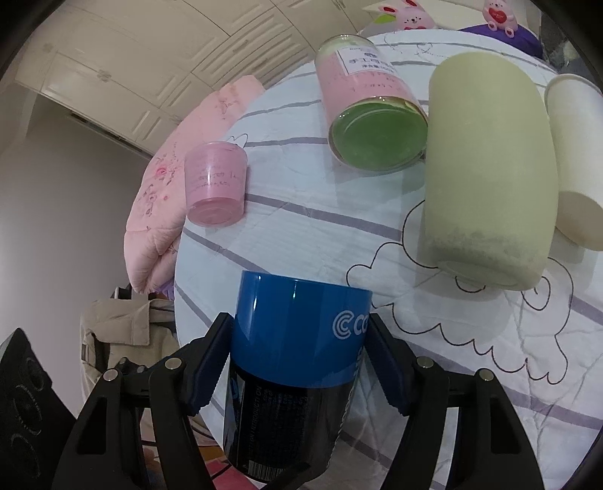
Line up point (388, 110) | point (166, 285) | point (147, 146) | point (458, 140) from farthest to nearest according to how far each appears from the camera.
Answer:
1. point (147, 146)
2. point (166, 285)
3. point (388, 110)
4. point (458, 140)

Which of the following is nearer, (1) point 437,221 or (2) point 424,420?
(2) point 424,420

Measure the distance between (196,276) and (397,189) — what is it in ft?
0.696

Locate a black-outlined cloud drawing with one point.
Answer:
(471, 331)

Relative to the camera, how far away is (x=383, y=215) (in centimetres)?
14.1

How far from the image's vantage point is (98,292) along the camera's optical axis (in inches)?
64.11

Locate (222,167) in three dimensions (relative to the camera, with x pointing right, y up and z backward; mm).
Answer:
(-68, 83, -193)

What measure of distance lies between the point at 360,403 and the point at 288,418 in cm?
5.9

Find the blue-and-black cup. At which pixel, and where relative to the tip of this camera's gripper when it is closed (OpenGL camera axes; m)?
[297,362], offset (-0.001, -0.002, 0.049)

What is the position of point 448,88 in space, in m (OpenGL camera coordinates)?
(0.071, 0.080, -0.069)

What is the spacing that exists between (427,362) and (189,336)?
0.739 ft

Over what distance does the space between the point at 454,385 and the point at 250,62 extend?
1.911m

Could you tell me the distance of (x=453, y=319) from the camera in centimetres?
10.0

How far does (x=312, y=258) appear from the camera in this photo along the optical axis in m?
0.163

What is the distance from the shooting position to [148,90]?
1144 mm

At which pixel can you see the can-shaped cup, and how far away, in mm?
(297,339), 82 mm

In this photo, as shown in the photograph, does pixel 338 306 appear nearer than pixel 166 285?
Yes

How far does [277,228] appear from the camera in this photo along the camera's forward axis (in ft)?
0.622

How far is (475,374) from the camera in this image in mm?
62

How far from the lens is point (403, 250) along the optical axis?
128 millimetres
